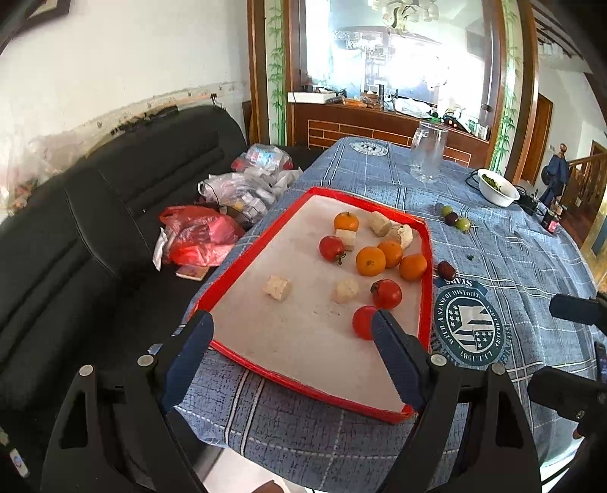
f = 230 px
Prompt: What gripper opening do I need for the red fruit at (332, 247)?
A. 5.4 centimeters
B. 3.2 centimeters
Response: B. 3.2 centimeters

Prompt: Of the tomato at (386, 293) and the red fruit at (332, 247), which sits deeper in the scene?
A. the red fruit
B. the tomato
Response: A. the red fruit

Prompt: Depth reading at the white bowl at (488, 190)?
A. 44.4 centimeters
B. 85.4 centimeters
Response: A. 44.4 centimeters

